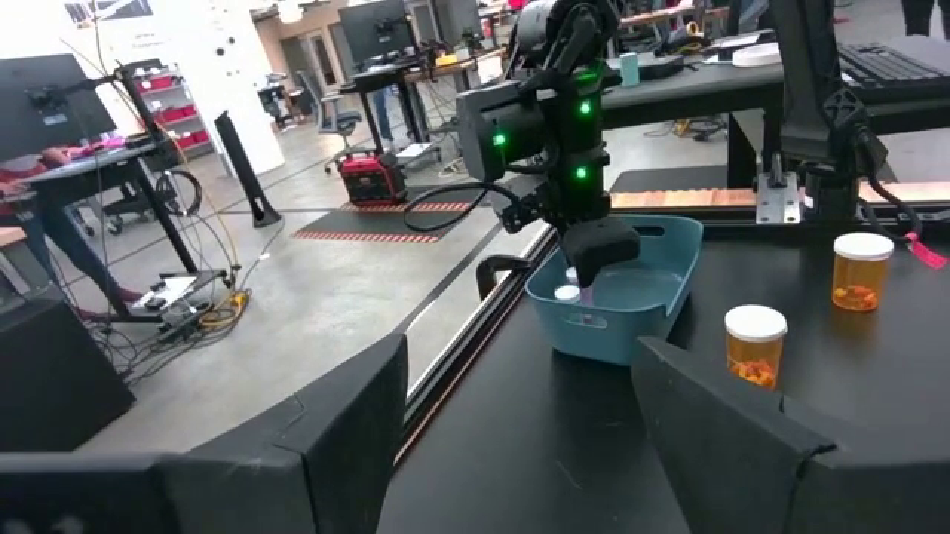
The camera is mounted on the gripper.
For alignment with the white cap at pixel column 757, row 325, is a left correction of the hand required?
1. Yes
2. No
2
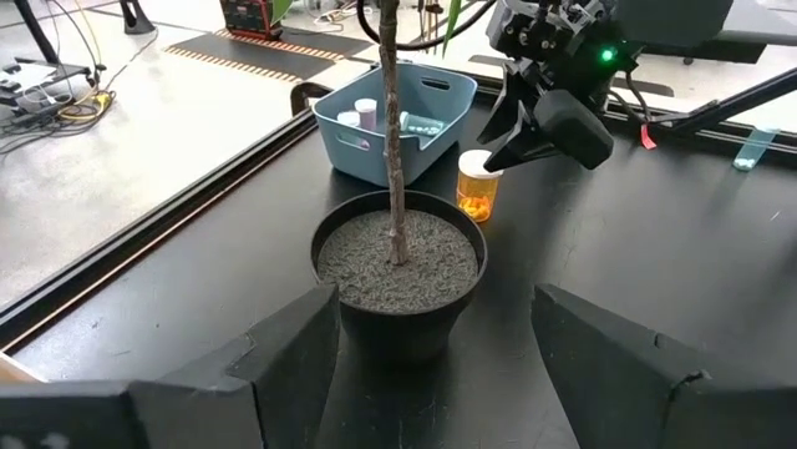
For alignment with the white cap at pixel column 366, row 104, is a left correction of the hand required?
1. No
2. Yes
2
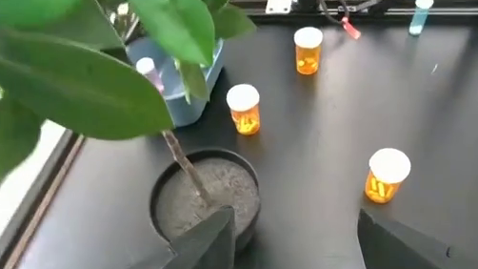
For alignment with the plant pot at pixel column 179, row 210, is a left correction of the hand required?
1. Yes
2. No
1
